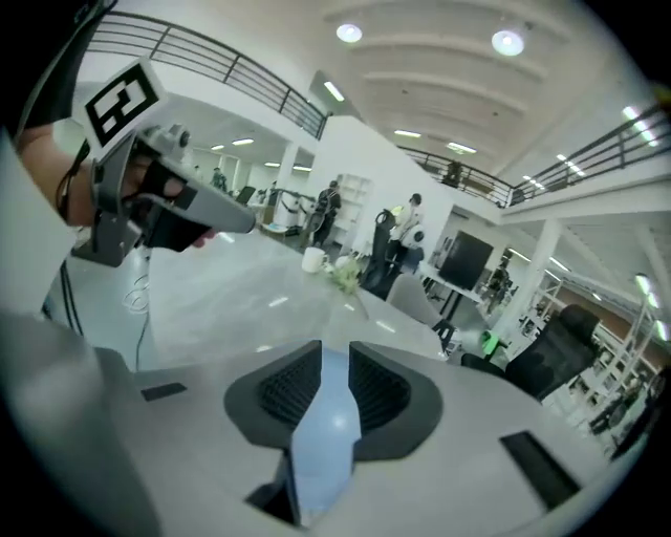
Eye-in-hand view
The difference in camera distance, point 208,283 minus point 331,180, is -334.5 cm.
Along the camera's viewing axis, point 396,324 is 50.8 cm out.
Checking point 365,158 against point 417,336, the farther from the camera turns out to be point 365,158.
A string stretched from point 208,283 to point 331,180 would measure 400.9 cm.
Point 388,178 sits 332.4 cm from the camera.
